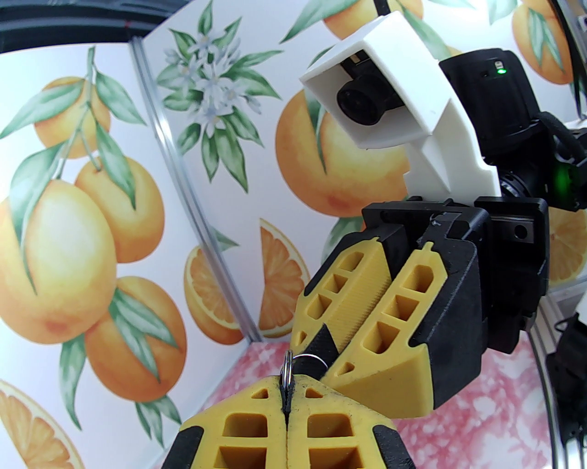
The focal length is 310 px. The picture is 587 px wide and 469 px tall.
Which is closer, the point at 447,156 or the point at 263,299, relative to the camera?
the point at 447,156

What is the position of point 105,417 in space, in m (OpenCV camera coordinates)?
(-0.349, 0.349, 0.432)

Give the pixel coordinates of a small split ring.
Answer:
(286, 364)

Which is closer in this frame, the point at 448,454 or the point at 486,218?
the point at 486,218

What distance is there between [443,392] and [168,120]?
2.668 ft

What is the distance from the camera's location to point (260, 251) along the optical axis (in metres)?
0.764

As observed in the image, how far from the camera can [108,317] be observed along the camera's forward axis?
514 millimetres

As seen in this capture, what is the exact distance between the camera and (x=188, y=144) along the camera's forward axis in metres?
0.725

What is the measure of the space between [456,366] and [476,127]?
122 millimetres

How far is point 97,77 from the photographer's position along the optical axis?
55.6 cm

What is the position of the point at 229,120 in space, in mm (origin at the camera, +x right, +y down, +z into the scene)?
(-129, -262, 661)

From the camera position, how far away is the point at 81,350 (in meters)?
0.443

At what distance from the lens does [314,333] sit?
0.104 m

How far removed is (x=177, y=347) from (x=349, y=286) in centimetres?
64.8

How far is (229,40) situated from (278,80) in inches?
6.45

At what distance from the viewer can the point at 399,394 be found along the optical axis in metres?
0.084

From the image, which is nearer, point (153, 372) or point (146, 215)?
point (153, 372)

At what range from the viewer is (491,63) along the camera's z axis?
0.114 meters
